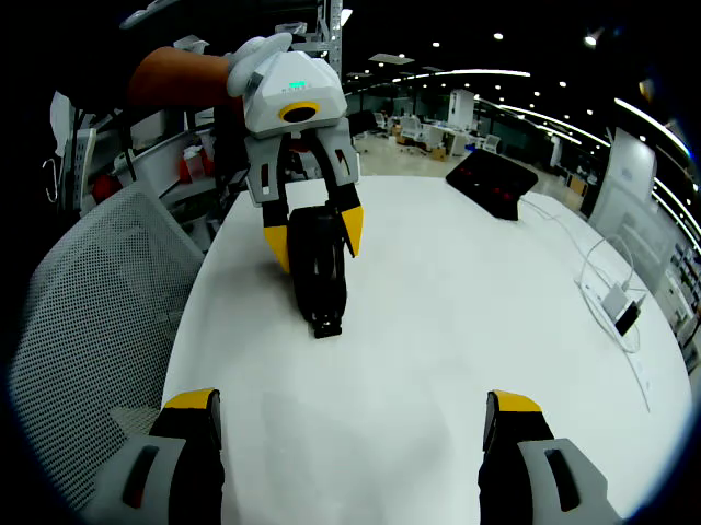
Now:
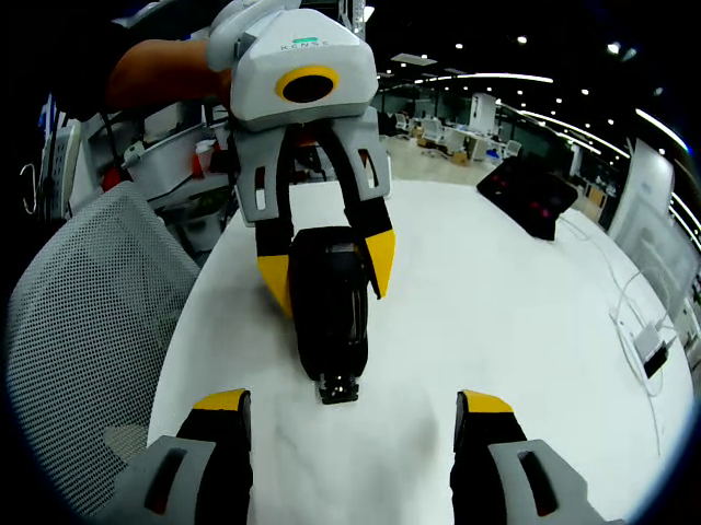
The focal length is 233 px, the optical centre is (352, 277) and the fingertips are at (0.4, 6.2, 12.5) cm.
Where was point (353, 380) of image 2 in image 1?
[337, 317]
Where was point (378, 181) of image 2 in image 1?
[350, 171]
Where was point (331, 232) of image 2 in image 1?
[316, 209]
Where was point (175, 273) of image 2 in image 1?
[182, 261]
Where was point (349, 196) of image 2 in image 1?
[330, 183]
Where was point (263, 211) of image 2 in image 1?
[267, 195]
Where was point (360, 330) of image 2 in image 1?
[339, 274]
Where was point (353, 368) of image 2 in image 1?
[336, 305]
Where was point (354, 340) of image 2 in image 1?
[335, 279]
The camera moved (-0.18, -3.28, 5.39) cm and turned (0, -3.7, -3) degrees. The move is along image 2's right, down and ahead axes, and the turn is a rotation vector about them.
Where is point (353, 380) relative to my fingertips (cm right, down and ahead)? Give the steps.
Same point in image 1: (337, 317)
Lens distortion: too large to triangulate
Depth by eye ≈ 14.4 cm
Right of the camera ≈ 0.1 cm
Down from the camera ≈ 6.9 cm
From the fingertips = (right, down, depth) - fingertips = (0.1, 6.9, 14.4) - (0.4, 6.2, 12.5) = (-0.3, 0.7, 1.9) cm
Between the fingers? no
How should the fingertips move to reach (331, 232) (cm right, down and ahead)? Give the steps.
Same point in image 1: (316, 209)
Lens distortion: too large to triangulate
Depth by eye ≈ 14.5 cm
Right of the camera = (x - centre x) * depth / focal length = (331 - 352) * 14.5 / 233 = -1.3 cm
Down from the camera = (y - centre y) * depth / focal length = (232 - 277) * 14.5 / 233 = -2.8 cm
From the fingertips = (right, down, depth) - fingertips = (-1.3, -2.8, 14.5) - (0.4, 6.2, 12.5) = (-1.7, -9.0, 2.0) cm
Between the fingers? no
